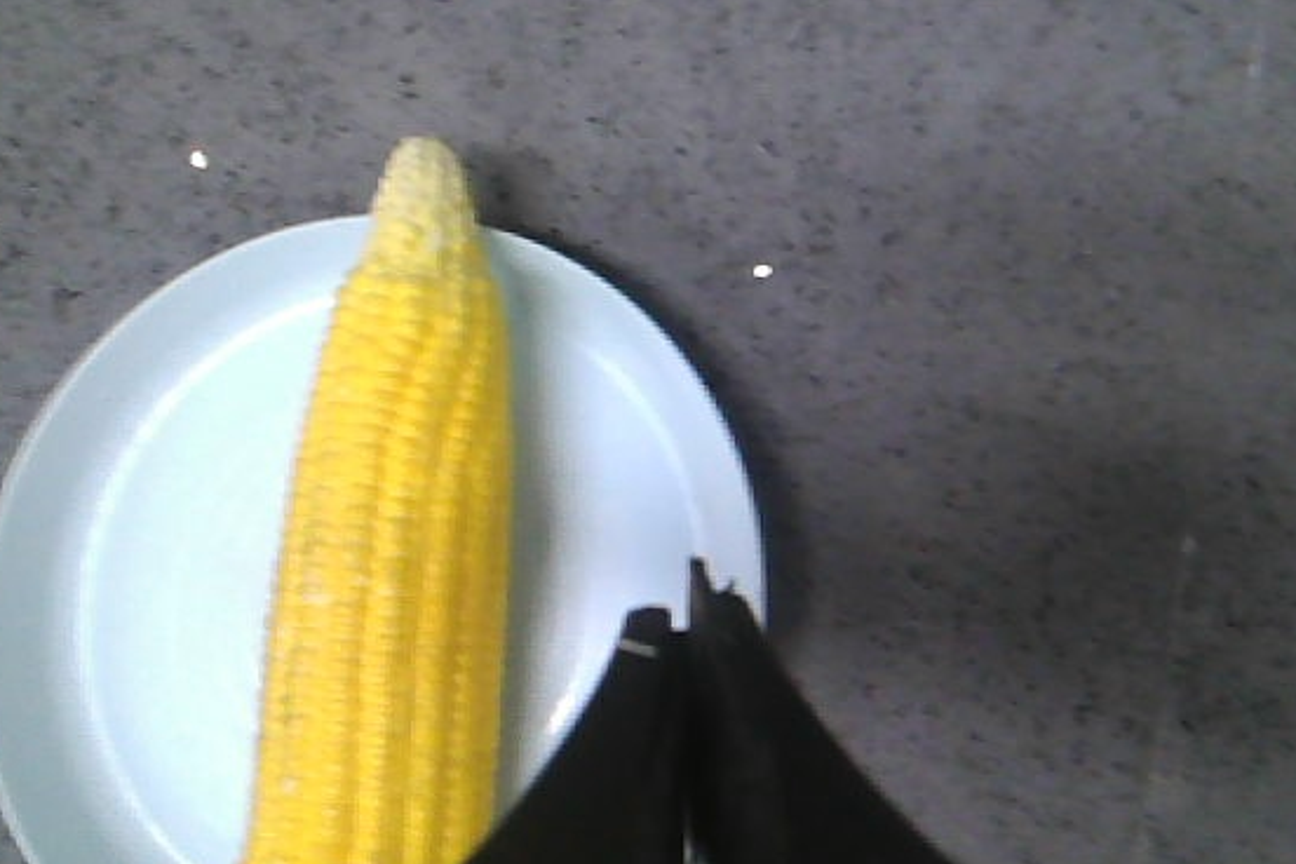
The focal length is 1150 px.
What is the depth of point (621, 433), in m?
0.270
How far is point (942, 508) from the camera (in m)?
0.267
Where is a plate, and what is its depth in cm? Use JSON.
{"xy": [127, 555], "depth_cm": 28.3}
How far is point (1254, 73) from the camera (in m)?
0.273
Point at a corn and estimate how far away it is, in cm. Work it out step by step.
Pixel: (374, 794)
Edge pixels: (283, 545), (507, 570)
Size in the image = sqrt((507 - 283)**2 + (570 - 545)**2) = 225 px
Real size ~ 4.5 cm
Depth = focal length * real size / size in the image = 1150 * 4.5 / 225 = 23.0 cm
